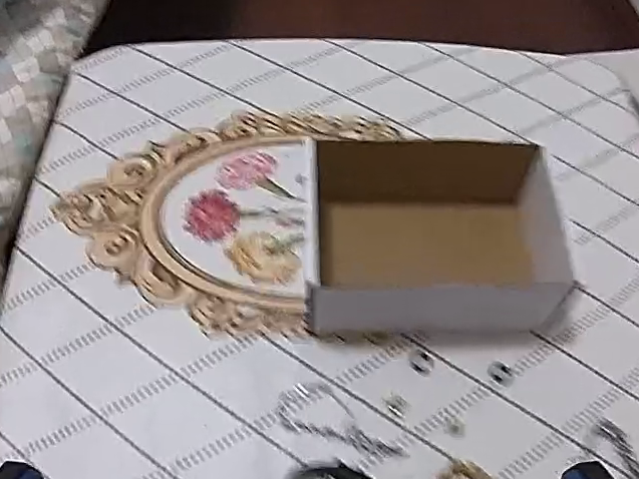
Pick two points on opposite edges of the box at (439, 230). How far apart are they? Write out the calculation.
Real span ≈ 14.2 cm
Opposite edges: (439, 140), (440, 331)
Span in pixels = √((440 - 439)² + (331 - 140)²) = 191 px
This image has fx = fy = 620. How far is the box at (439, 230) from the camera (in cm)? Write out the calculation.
Distance from the camera = focal length · real span / span in pixels = 620 · 14.2 / 191 = 46.1 cm
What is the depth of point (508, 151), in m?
0.439
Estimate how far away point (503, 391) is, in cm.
41.2
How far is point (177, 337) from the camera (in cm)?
43.3
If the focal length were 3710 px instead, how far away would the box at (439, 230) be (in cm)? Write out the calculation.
Distance from the camera = focal length · real span / span in pixels = 3710 · 14.2 / 191 = 275.8 cm
